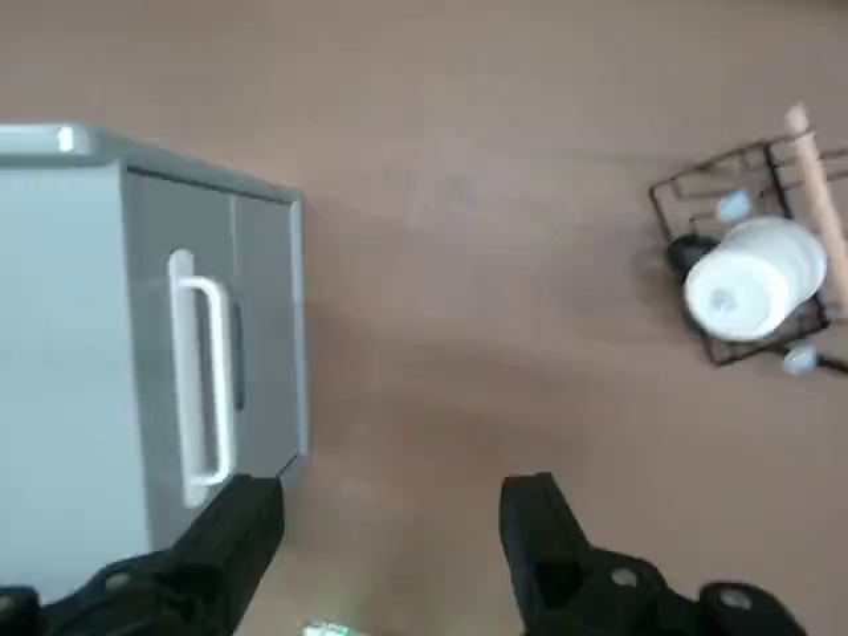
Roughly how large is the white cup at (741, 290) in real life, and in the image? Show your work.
Actual span ~ 12.4 cm
Endpoints: (703, 326), (806, 231)
Span in the image = sqrt((806 - 703)**2 + (326 - 231)**2) = 140 px
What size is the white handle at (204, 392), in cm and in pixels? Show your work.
Actual span ~ 16.9 cm
Endpoints: (198, 276), (210, 486)
Span in the image = sqrt((210 - 198)**2 + (486 - 276)**2) = 210 px
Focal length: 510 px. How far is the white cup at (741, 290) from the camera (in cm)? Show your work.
Depth = focal length * actual span / span in the image = 510 * 12.4 / 140 = 45.2 cm
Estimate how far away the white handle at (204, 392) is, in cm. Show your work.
Depth = focal length * actual span / span in the image = 510 * 16.9 / 210 = 41.0 cm
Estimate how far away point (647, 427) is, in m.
0.63
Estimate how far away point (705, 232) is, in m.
0.59
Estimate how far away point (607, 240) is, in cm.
59.9
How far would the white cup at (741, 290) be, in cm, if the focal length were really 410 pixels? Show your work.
Depth = focal length * actual span / span in the image = 410 * 12.4 / 140 = 36.3 cm
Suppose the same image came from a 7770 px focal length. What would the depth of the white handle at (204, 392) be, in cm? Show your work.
Depth = focal length * actual span / span in the image = 7770 * 16.9 / 210 = 625.3 cm
